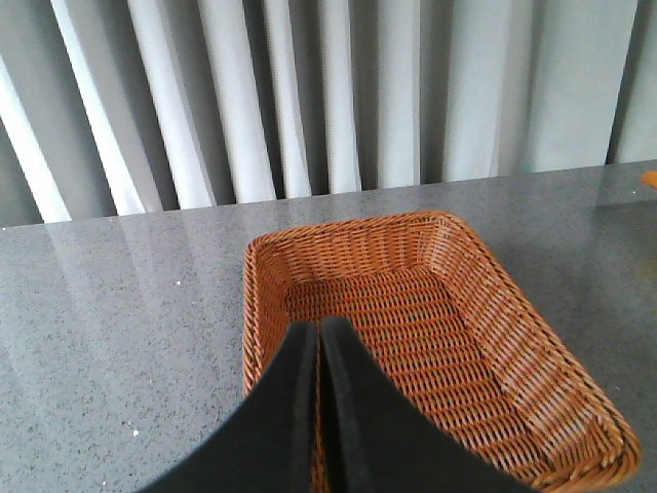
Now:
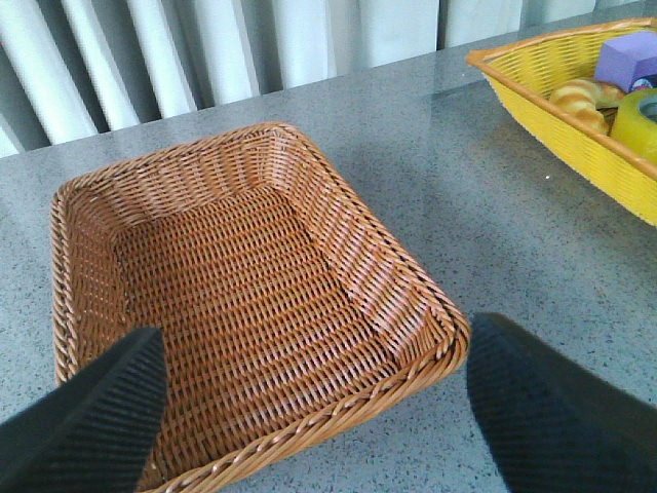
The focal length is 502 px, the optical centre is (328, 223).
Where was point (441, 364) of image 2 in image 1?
[607, 472]
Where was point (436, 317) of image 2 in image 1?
[603, 427]
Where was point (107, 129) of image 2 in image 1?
[283, 197]
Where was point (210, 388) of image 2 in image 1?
hidden
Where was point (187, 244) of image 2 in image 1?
[347, 308]
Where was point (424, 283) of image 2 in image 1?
[591, 391]
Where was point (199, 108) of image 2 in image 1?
[363, 189]
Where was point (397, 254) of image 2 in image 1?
[563, 356]
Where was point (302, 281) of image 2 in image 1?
[454, 364]
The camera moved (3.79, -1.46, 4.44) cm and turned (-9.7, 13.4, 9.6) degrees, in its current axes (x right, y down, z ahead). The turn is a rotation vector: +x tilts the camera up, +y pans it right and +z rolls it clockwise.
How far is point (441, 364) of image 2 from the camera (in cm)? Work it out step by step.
Match in image 1: (607, 472)
Lens distortion: small
Without the rotation = (607, 472) rotated by (9.7, -13.4, -9.6) degrees = (483, 323)
Disparity in x = 483 - 441 = 42 px
Pixels from centre = 483 - 328 = 155 px
Depth = (focal length · move right - pixels from centre · move ahead) / disparity = (502 · 3.79 - 155 · 4.44) / 42 = (1902.58 - 688.2) / 42 = 1214.38 / 42 = 28.9 cm
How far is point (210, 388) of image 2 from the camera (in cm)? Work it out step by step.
Match in image 1: hidden, so can't triangulate
Depth ≈ 35.3 cm
